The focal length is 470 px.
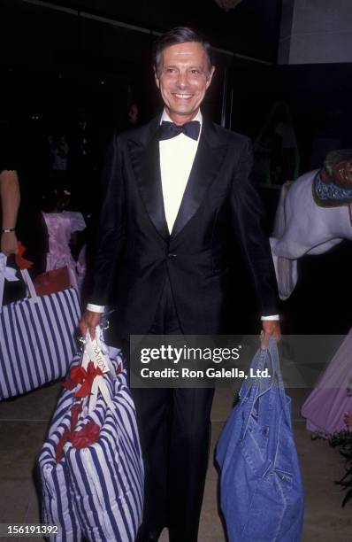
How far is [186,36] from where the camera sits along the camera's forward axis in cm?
146

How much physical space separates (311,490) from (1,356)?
61.3 inches

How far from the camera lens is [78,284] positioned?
3.39 m

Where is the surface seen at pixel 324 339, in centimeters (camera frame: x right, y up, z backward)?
(110, -51, -350)

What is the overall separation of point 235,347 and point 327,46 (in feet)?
8.93

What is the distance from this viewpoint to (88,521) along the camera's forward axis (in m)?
1.42

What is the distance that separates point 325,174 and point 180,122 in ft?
3.68

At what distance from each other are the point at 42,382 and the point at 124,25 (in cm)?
396

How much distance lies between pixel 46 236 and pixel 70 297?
0.53m

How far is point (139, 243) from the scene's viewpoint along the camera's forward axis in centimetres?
159

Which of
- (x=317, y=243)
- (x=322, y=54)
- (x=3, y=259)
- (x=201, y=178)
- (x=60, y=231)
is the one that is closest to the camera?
(x=201, y=178)

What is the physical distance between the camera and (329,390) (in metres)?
2.54

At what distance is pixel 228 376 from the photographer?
3123 millimetres

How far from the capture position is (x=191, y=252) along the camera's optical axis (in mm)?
1564

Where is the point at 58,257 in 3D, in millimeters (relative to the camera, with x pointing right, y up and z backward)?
(-790, 92, -3184)

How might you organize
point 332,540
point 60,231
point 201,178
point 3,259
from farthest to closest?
point 60,231, point 3,259, point 332,540, point 201,178

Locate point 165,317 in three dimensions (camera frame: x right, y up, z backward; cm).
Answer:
(-4, -16, -165)

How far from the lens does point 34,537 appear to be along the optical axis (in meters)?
1.84

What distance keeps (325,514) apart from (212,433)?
709mm

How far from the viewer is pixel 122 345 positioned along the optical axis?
69.1 inches

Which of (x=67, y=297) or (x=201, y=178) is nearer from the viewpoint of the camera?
(x=201, y=178)

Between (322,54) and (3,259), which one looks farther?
(322,54)

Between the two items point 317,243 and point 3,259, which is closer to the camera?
point 3,259
